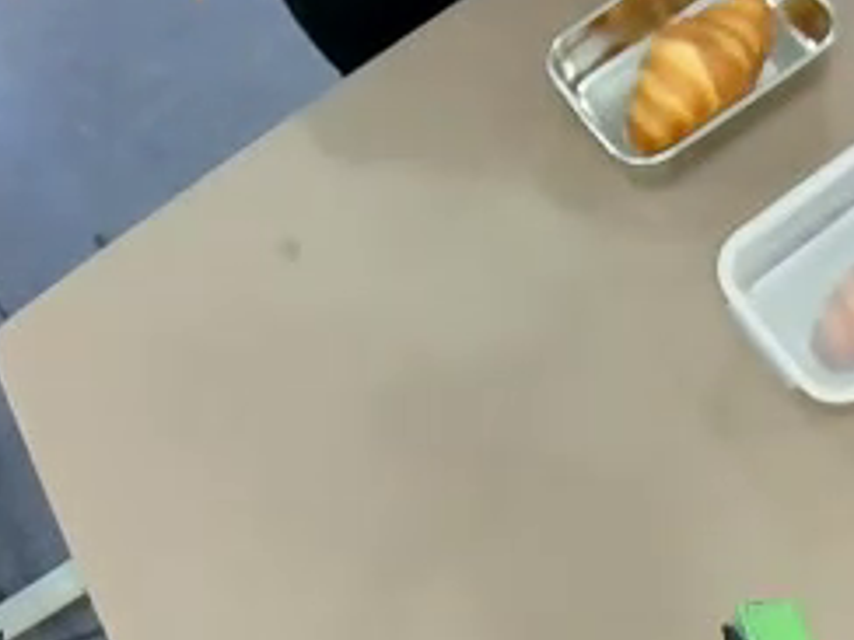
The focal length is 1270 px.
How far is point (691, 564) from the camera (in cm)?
76.8
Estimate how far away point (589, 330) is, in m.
0.846
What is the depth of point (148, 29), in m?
2.266
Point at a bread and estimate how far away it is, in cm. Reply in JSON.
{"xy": [708, 57], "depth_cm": 83.7}
